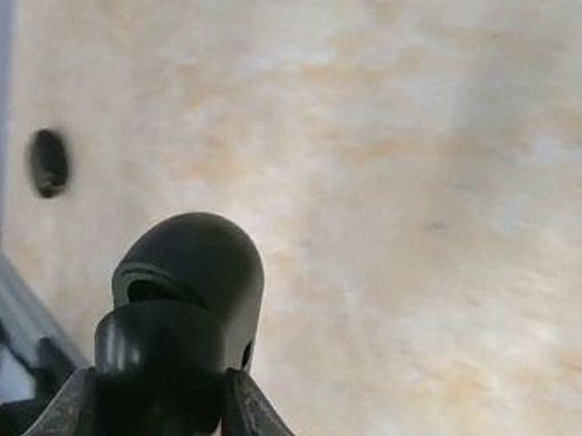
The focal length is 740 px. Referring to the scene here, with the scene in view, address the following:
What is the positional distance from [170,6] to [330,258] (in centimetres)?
19.9

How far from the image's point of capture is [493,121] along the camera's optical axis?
0.280 metres

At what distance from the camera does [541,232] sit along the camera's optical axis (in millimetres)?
266

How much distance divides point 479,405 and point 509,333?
0.032 metres

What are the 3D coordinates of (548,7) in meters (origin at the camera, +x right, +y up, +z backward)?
(0.083, 0.068, -0.263)

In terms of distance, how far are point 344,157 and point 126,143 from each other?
21.5 centimetres

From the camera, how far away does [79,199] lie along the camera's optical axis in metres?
0.568

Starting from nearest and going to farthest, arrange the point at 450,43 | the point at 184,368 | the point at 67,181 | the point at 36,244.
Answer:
the point at 184,368, the point at 450,43, the point at 67,181, the point at 36,244

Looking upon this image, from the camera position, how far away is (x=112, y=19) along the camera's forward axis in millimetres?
510

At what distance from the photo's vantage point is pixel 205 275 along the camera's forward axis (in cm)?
12.8

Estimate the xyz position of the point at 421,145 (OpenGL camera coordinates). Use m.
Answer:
(0.050, 0.028, -0.306)

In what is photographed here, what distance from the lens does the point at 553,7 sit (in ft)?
0.857

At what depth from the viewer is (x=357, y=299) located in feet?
1.102

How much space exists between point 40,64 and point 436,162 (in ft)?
1.428

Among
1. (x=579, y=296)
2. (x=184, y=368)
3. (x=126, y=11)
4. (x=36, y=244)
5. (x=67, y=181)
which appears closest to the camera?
(x=184, y=368)

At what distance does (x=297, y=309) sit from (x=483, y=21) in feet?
0.517

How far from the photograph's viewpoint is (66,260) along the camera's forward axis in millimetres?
600

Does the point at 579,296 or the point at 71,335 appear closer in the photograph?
the point at 579,296

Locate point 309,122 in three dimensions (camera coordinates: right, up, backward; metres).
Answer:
(0.007, 0.044, -0.356)

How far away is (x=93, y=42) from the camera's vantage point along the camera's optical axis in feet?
1.756

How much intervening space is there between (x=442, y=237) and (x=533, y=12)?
85 mm

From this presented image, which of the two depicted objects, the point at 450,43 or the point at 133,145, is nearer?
the point at 450,43

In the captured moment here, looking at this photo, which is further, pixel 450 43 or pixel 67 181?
pixel 67 181
